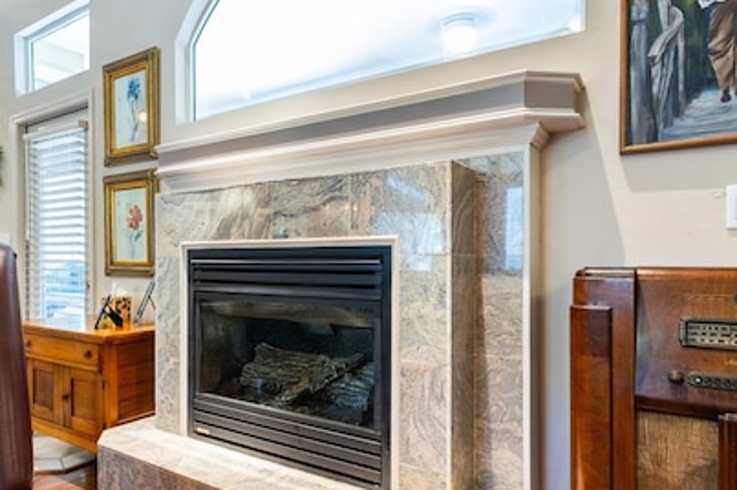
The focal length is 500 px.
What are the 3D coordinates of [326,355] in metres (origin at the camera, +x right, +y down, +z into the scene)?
(-0.18, 0.44, 1.96)

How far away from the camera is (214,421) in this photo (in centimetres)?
205

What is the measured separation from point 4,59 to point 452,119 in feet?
11.8

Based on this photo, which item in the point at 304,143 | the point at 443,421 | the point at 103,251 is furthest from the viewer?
the point at 103,251

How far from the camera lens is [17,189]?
335cm

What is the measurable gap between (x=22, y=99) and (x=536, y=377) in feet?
12.3

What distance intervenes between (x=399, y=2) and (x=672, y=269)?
1501 millimetres

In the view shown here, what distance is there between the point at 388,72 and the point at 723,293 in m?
1.35

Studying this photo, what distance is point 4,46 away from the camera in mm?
3465

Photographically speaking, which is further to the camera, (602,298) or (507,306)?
(507,306)

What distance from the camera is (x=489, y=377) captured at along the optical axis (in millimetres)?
1759

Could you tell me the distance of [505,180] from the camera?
175cm

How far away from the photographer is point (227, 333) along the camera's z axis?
217 centimetres

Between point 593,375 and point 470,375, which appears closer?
point 593,375

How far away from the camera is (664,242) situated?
163cm

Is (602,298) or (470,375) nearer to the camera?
(602,298)

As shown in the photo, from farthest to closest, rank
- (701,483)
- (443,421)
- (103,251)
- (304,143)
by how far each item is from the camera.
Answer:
(103,251) > (304,143) > (443,421) > (701,483)

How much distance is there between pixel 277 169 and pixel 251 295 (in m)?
0.55

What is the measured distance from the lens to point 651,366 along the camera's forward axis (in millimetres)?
1302

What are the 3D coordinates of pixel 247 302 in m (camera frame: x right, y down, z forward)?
(-0.52, 0.25, 2.06)

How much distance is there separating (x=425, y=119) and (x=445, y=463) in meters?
1.13

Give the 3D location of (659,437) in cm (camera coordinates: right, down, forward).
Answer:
(69, 47, 130)

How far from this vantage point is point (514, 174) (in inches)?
68.4
